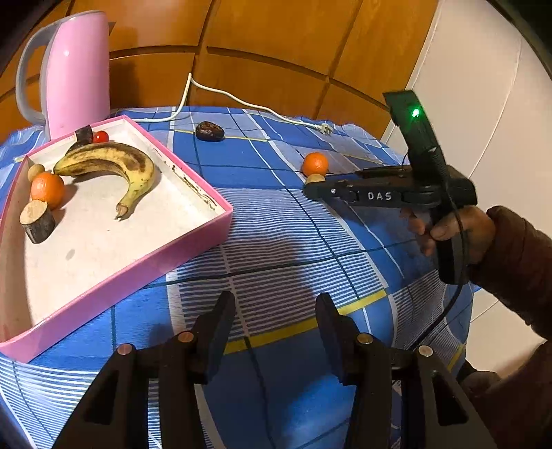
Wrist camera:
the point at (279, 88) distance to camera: 482 mm.
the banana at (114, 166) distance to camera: 152 mm.
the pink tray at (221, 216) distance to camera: 129 mm.
